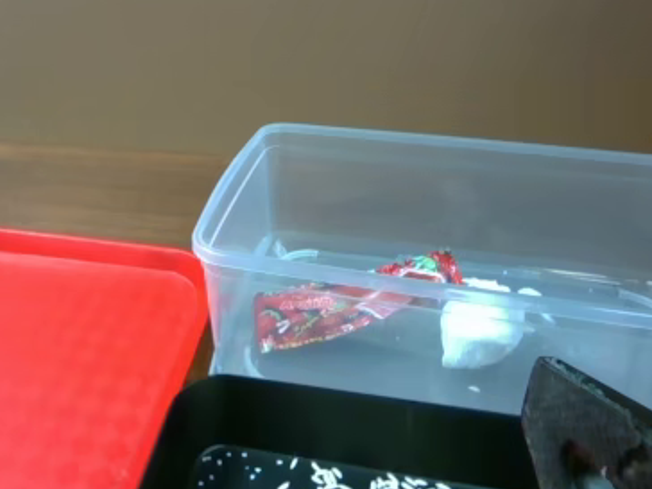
| gripper advance to level with the red tray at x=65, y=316 | 244 millimetres |
| the red tray lateral offset from jaws | 124 millimetres left |
